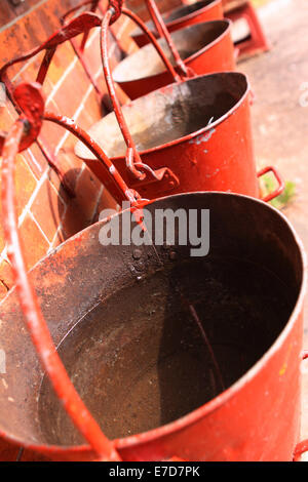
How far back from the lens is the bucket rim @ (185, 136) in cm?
99.4cm
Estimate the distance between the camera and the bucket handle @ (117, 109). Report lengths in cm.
96.7cm
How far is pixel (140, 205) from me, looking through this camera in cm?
92.9cm
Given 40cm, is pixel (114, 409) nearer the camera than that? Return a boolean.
False
